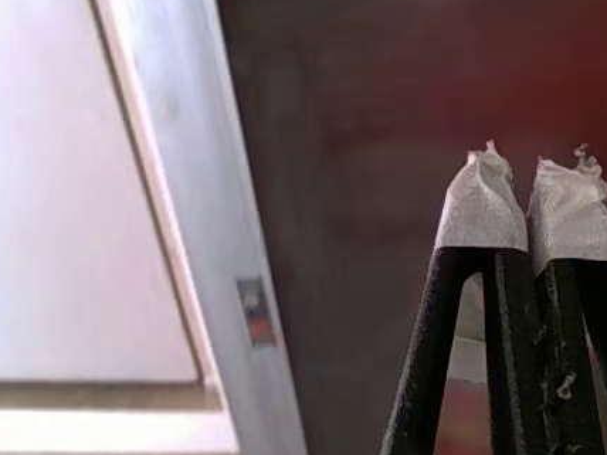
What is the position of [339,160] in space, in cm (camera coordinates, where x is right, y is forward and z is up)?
(3.1, 74.5, 5.4)

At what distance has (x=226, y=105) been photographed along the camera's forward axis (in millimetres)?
725

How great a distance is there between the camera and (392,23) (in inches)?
25.83

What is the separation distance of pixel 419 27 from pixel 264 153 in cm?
17.3

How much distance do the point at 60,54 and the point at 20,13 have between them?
54mm

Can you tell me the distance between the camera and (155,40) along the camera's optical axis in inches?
27.53

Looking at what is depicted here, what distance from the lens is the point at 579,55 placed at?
0.647 m

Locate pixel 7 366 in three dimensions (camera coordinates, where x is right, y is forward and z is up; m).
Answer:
(-0.400, 1.330, -0.191)

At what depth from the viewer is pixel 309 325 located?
876mm

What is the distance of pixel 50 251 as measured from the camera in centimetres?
117.0

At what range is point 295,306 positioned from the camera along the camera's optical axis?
86.0 centimetres

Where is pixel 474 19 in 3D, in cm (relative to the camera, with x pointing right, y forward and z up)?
(12.3, 64.3, 15.0)

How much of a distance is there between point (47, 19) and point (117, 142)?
0.152 meters

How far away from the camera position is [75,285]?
120.2cm

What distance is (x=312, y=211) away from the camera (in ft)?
2.571

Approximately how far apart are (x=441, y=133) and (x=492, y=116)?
43 millimetres
